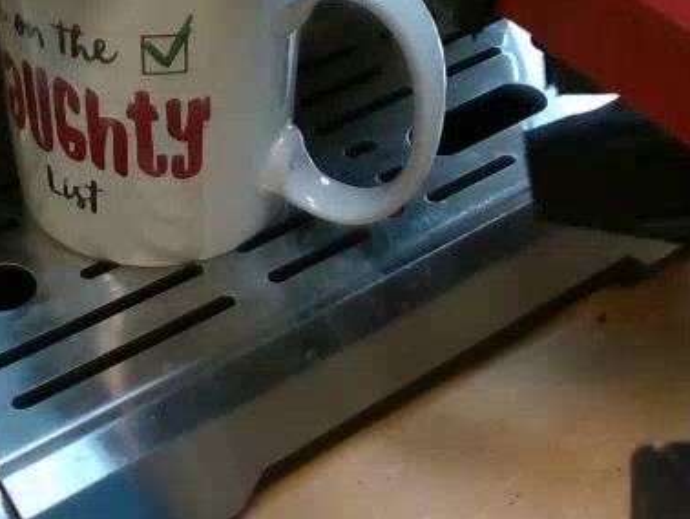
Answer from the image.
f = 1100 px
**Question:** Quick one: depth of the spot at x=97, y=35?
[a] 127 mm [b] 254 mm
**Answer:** b

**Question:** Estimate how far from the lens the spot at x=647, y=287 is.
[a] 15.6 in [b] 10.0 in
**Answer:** a

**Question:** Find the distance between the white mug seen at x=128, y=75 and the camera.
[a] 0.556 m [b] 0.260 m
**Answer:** b

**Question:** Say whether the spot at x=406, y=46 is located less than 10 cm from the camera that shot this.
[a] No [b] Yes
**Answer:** a

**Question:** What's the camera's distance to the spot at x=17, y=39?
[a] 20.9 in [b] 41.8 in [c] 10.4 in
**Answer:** c

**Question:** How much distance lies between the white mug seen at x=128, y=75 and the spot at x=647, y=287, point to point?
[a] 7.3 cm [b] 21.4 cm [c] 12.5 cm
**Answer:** b

